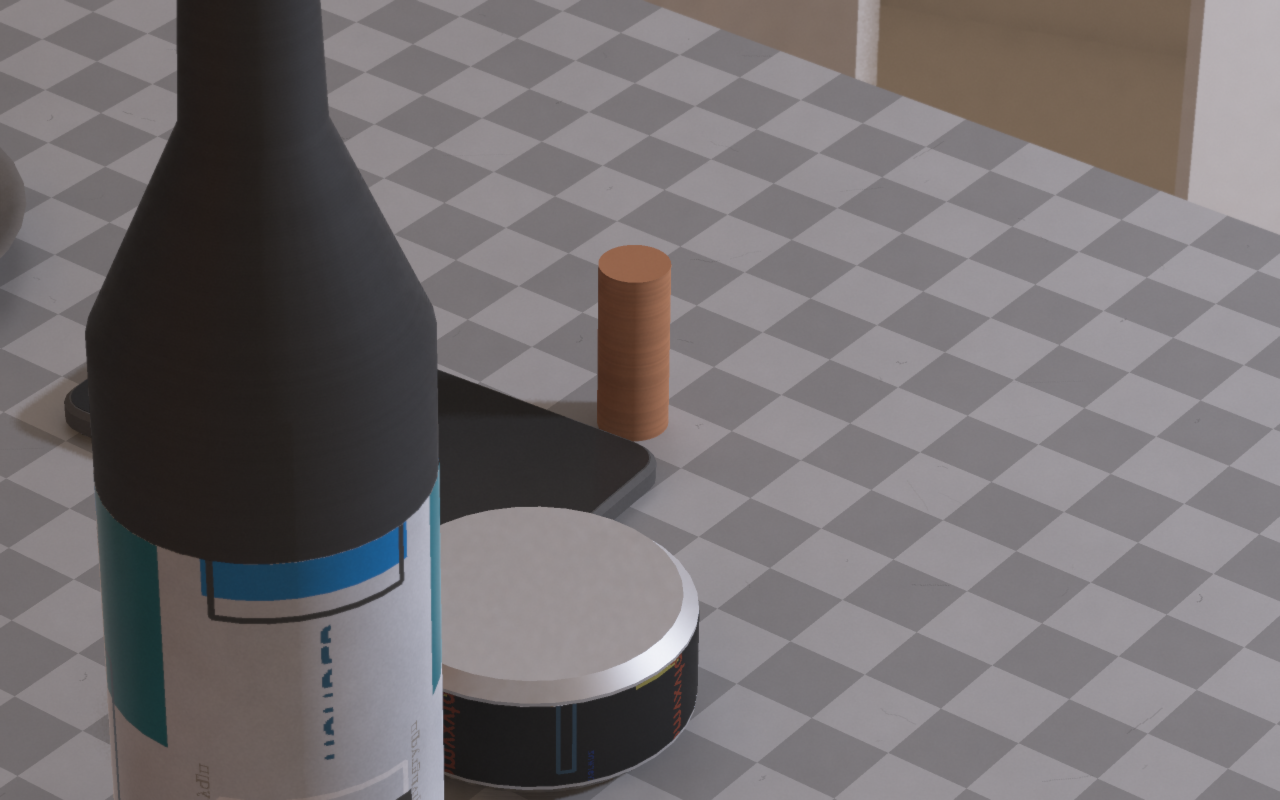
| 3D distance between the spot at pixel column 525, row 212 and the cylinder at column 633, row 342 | 134 mm |
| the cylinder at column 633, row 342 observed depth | 1282 mm |
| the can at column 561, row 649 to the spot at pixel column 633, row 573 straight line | 38 mm |
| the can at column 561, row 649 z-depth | 1156 mm |
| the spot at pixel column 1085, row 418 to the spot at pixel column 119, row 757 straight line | 373 mm |
